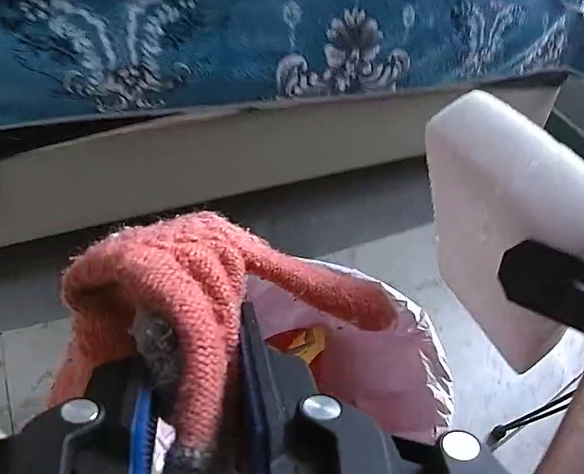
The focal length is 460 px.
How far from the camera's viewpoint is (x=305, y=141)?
69.6 centimetres

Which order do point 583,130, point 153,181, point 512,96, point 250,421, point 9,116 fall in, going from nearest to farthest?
point 250,421, point 9,116, point 153,181, point 512,96, point 583,130

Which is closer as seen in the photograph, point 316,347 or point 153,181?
point 316,347

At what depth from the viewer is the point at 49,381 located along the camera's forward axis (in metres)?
0.554

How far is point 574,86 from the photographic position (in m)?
1.520

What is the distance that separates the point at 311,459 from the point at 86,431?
0.038 meters

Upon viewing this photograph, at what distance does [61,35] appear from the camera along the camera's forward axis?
1.198 feet

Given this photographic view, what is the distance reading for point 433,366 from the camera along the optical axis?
0.378 metres

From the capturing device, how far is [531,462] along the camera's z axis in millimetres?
619

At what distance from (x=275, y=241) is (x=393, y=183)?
351 mm

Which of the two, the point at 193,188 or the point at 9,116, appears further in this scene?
the point at 193,188

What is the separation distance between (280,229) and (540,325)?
29.02 inches

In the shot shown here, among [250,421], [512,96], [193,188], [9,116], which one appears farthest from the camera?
[512,96]

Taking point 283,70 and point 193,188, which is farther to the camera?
point 193,188

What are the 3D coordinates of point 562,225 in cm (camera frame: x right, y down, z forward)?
(7.9, -0.2, 11.5)

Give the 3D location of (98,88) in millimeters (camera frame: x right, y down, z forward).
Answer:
(-198, -157, 429)

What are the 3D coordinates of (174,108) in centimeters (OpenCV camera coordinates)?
(-13.2, -14.9, 49.8)

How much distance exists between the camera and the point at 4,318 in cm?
59.8

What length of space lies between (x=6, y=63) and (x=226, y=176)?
0.366 metres

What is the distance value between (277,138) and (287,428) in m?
0.613

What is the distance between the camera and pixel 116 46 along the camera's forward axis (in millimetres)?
404

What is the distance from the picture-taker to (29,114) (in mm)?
408

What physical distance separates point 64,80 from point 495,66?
0.720 metres
